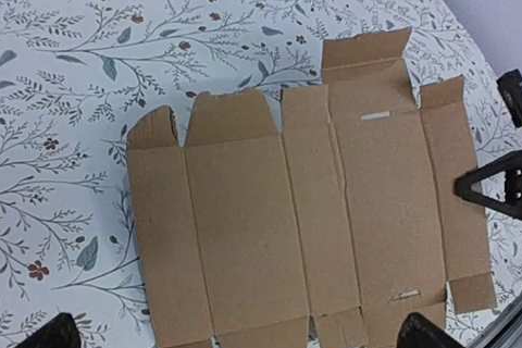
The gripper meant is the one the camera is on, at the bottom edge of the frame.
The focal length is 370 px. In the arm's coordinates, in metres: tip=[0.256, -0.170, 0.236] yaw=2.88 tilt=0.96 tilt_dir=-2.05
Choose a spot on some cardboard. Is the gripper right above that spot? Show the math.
Cardboard: at (330, 220)
Going straight down, the gripper lands at: (161, 333)
Gap right in the image ≈ 0.132 m
Gap up in the image ≈ 0.095 m
Image right, in the arm's axes = (cos(yaw), sin(yaw)) = (cos(2.88), sin(2.88)) = (-0.966, 0.259)
Image up, in the arm's axes = (-sin(yaw), cos(yaw)) = (-0.259, -0.966)
Move = gap right * image right + gap up * image up = 0.132 * (-0.966, 0.259) + 0.095 * (-0.259, -0.966) = (-0.152, -0.058) m
Target = tip + move = (0.256, -0.170) + (-0.152, -0.058) = (0.104, -0.228) m
Distance to move = sqrt((-0.152)^2 + (-0.058)^2) = 0.163 m
Lined up (within 0.02 m)? 0.163 >= 0.02, so no
